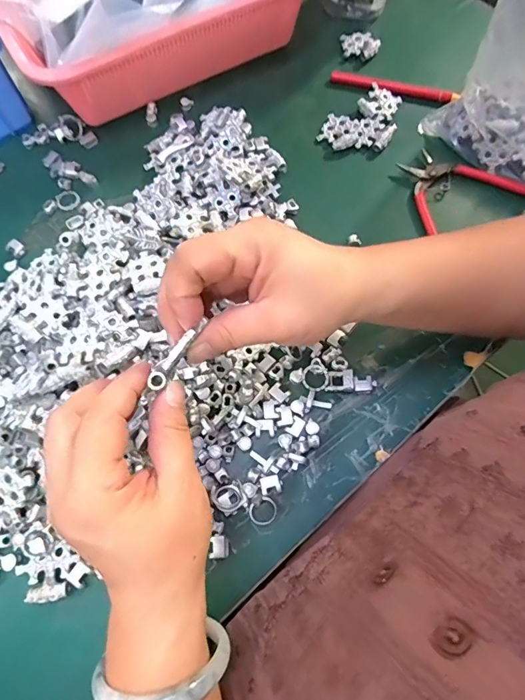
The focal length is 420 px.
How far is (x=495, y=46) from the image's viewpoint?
30.0cm

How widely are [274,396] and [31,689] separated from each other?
0.26 m

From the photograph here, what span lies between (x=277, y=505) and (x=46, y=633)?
0.603ft

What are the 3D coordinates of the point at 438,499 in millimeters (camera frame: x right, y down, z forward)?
(84, 71, 200)

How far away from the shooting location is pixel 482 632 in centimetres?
15.7

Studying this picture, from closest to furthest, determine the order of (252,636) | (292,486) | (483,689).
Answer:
(483,689) → (252,636) → (292,486)

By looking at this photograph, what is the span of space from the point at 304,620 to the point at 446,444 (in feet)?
0.37

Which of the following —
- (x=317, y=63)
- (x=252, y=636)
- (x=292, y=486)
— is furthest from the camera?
(x=317, y=63)

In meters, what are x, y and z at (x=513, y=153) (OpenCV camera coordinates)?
(0.222, -0.174, 0.370)

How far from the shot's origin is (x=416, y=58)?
517 mm

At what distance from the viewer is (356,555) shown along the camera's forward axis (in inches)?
8.31

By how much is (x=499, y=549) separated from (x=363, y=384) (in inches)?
6.54

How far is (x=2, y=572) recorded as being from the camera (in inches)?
11.42

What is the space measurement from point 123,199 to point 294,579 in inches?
13.71

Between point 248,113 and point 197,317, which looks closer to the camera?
point 197,317

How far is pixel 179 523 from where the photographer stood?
7.66 inches

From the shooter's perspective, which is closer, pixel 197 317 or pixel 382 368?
pixel 197 317

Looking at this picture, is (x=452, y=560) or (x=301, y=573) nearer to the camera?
(x=452, y=560)

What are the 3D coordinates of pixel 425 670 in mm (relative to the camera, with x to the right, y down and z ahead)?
(59, 117, 153)

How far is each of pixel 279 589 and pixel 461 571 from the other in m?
0.11

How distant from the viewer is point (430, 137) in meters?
0.41

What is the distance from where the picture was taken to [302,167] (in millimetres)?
400

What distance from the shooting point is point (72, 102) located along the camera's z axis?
400 mm
